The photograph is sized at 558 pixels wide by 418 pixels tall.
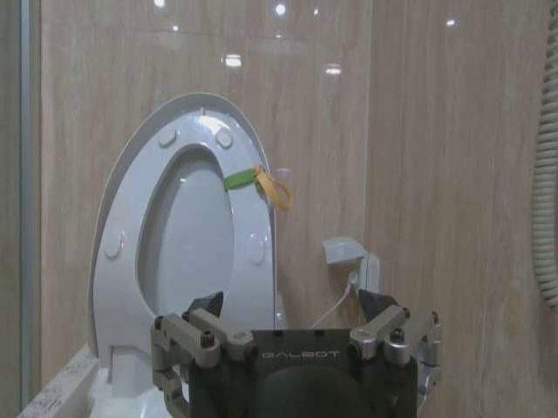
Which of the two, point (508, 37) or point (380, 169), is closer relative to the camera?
point (508, 37)

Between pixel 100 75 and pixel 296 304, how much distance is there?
0.83m

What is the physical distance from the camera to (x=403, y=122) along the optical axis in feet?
2.20

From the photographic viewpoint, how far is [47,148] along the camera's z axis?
88.9cm

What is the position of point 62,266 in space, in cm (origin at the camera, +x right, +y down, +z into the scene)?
(-68.6, 12.8, 87.5)

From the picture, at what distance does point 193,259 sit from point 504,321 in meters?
0.56

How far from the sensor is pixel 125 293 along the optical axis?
0.56 meters

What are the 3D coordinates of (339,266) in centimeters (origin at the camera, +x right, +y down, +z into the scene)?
(18.4, 13.0, 89.2)

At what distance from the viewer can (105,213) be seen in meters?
0.60

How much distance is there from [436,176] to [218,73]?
0.68 metres

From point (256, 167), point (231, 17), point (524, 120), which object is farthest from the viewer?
point (231, 17)

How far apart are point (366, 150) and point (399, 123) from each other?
0.732 ft

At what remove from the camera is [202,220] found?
0.65 m

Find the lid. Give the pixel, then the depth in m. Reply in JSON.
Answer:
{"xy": [174, 118], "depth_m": 0.674}

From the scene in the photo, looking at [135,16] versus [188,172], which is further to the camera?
[135,16]

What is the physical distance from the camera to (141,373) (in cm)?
57.2

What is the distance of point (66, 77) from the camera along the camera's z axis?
888mm

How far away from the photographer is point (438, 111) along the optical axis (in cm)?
52.2
